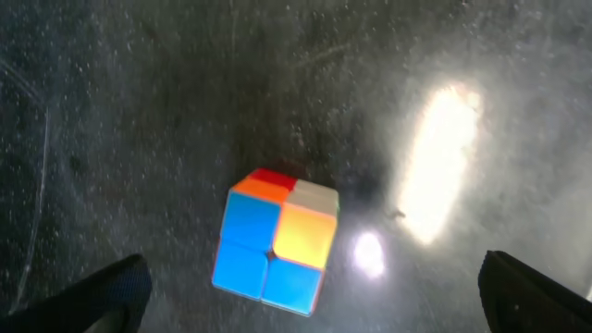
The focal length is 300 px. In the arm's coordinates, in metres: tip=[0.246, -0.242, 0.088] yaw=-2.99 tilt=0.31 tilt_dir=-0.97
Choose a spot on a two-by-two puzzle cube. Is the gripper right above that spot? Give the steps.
Two-by-two puzzle cube: pixel (280, 215)
Going straight down, the gripper lands at: (307, 219)
Gap right in the picture: about -0.012 m
Gap up in the picture: about 0.001 m
Picture right, in the arm's axes = (cos(yaw), sin(yaw)) = (cos(-2.99), sin(-2.99)) = (-0.989, -0.151)
Picture up, in the arm's axes = (-sin(yaw), cos(yaw)) = (0.151, -0.989)
Move = gap right * picture right + gap up * picture up = -0.012 * (-0.989, -0.151) + 0.001 * (0.151, -0.989) = (0.012, 0.001) m
New position = tip + move = (0.246, -0.242) + (0.012, 0.001) = (0.258, -0.241) m
Length of the move = sqrt(0.012^2 + 0.001^2) = 0.012 m
Lined up (within 0.02 m)? 0.012 < 0.02, so yes
